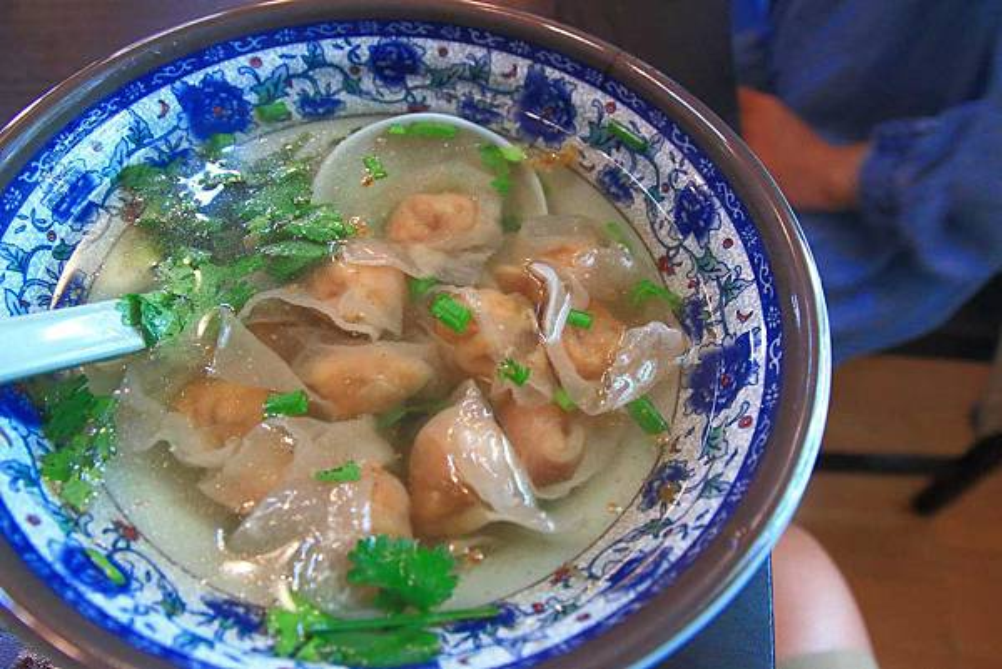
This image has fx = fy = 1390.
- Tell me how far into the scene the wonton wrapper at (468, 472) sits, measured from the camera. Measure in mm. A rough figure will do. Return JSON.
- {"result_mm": 326}
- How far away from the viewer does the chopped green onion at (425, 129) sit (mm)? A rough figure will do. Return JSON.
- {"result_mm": 386}
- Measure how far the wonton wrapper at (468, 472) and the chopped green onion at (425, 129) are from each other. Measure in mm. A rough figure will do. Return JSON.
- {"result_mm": 109}
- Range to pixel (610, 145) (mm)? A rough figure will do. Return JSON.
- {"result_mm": 372}
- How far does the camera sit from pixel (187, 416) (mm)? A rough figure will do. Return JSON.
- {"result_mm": 340}
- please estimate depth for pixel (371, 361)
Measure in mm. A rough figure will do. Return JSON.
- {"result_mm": 346}
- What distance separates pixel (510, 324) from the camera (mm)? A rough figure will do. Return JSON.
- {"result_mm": 351}
